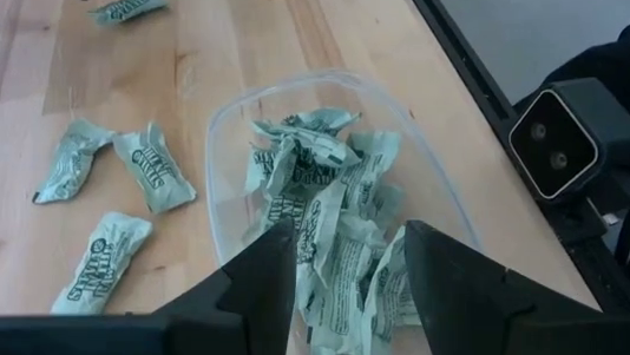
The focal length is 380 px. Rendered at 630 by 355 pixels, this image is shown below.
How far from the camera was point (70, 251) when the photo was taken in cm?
19.8

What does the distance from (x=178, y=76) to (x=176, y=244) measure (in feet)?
0.41

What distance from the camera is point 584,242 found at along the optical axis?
18.8 cm

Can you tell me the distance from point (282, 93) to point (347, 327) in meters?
0.15

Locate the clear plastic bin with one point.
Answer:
(231, 119)

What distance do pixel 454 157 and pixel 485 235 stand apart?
49 millimetres

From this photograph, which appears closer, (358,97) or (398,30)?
(358,97)

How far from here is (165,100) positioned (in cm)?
24.9

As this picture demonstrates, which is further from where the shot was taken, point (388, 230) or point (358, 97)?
point (358, 97)

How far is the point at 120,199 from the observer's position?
212 mm

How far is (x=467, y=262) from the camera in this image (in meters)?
0.08

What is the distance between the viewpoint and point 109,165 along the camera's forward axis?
0.23 m

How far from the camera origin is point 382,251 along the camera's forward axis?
6.59 inches

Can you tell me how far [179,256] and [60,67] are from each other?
179 millimetres

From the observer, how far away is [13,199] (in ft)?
0.70

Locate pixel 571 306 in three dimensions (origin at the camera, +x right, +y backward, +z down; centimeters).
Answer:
(4.1, -6.1, 2.1)

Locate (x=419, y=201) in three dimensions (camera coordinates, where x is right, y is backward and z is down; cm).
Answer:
(5.6, -20.6, 1.3)
